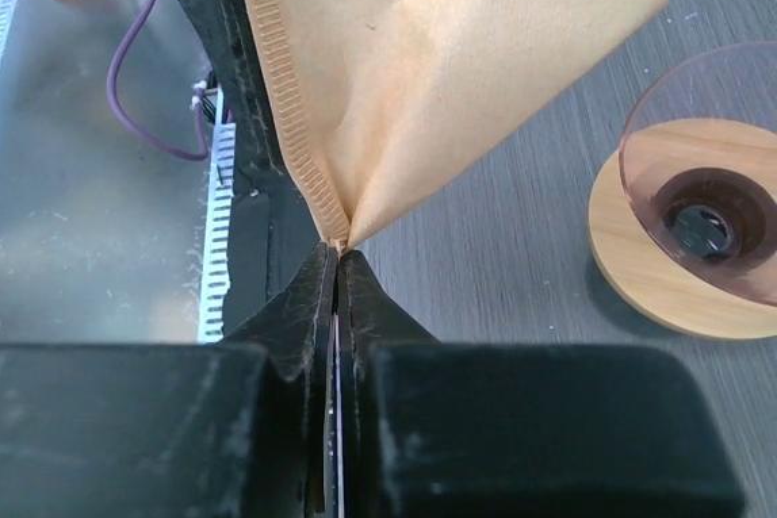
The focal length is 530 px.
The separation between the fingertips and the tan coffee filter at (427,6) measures 7.1 centimetres.
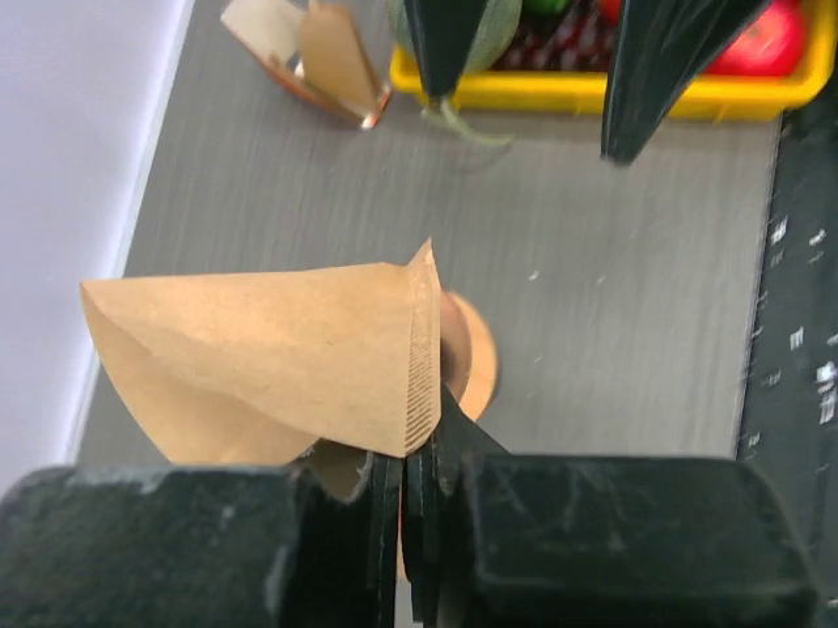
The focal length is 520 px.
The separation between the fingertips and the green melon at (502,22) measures 40.1 centimetres.
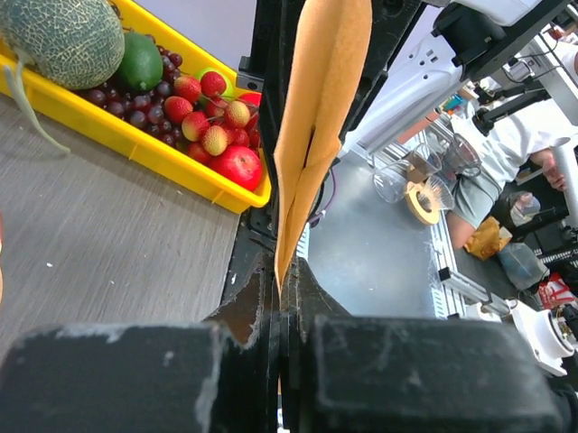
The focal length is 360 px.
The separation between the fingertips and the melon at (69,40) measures 35.8 centimetres.
